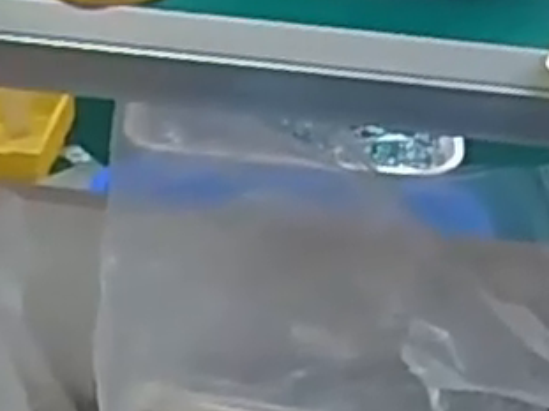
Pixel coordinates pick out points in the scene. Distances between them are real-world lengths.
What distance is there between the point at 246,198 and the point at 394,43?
169mm

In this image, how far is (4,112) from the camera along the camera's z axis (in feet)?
4.081

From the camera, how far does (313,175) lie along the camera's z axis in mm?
691

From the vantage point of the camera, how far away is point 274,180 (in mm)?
683

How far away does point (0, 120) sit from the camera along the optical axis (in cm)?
123.2

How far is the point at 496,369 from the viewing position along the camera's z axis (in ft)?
2.191

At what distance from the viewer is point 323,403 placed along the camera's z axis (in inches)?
30.61

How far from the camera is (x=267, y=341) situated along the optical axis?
729 mm

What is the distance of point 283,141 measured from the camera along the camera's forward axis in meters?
0.657

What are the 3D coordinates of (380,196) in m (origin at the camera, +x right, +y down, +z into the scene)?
(0.064, -0.006, 0.705)

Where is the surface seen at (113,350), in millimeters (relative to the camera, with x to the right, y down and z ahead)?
(-92, 83, 681)

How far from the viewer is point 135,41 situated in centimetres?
55.4

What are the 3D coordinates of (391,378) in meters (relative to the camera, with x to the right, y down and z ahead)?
(0.074, 0.110, 0.756)

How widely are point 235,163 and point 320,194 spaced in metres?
0.059
